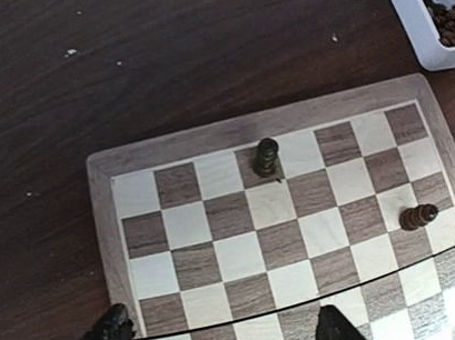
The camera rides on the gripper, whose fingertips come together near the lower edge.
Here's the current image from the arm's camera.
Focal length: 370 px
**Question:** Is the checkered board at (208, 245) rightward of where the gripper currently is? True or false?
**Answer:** false

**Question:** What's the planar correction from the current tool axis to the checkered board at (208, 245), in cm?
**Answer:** To center the checkered board at (208, 245) on the tool axis, the gripper moves 1.1 centimetres left and 8.9 centimetres down.

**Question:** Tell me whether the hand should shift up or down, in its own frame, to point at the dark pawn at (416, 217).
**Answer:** For pointing at the dark pawn at (416, 217), the required vertical shift in the gripper frame is down.

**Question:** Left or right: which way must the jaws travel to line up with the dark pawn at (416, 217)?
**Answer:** In this image, the dark pawn at (416, 217) sits on the gripper's right.

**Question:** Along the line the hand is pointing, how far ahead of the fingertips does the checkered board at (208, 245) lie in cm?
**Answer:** Along the gripper's pointing direction, the checkered board at (208, 245) lies ahead of the fingertips by 13.4 centimetres.

